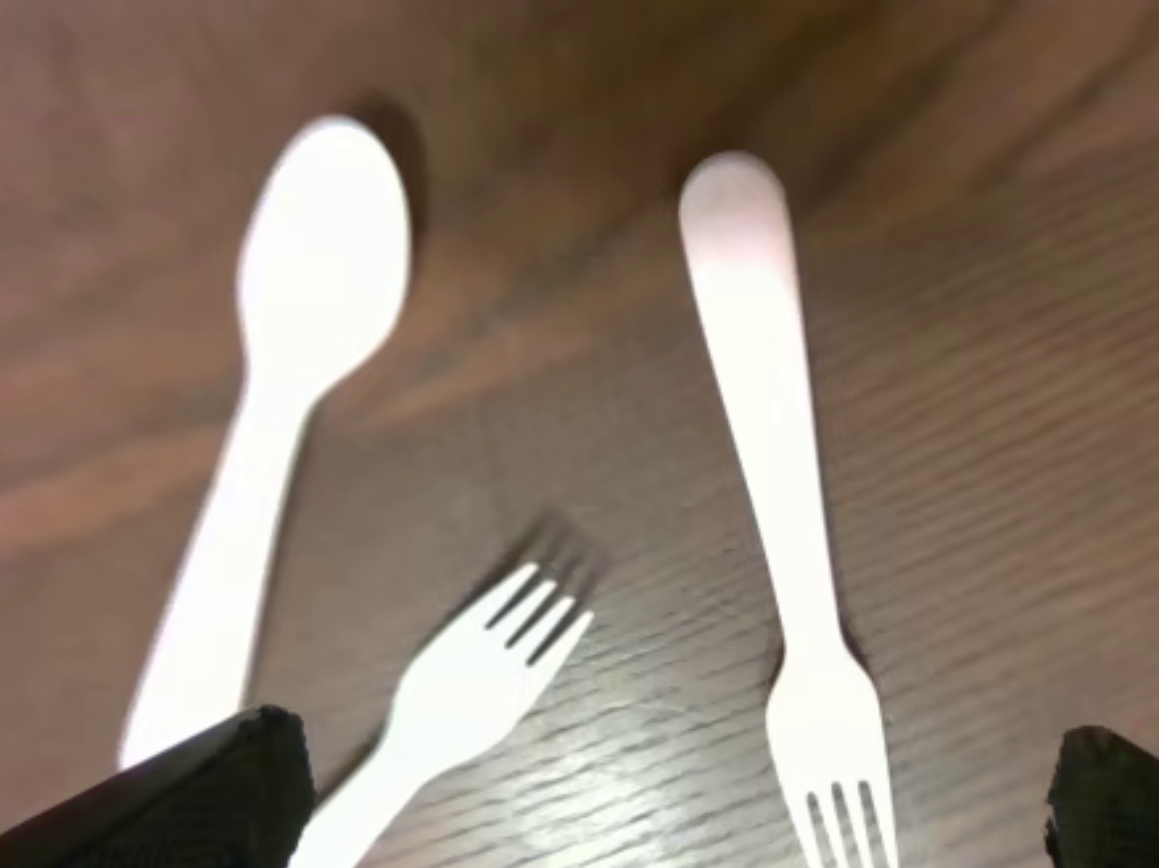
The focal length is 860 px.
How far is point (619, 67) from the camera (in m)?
0.18
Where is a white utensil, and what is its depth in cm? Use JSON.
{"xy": [326, 251], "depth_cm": 18.5}
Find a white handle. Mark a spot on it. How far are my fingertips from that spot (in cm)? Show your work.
Where the fingertips would meet: at (671, 785), depth ≈ 9.5 cm
White handle: at (737, 228), depth ≈ 18.0 cm
Forward = object depth − fingertip depth = 18.0 − 9.5 = 8.5 cm
Right of the fingertips ≈ 1.4 cm
Down from the fingertips ≈ -8.6 cm
Total distance = √(forward² + right² + down²) = √(8.5² + 1.4² + (-8.6)²) = 12.2 cm
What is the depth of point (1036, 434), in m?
0.18
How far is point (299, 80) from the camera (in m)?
0.18
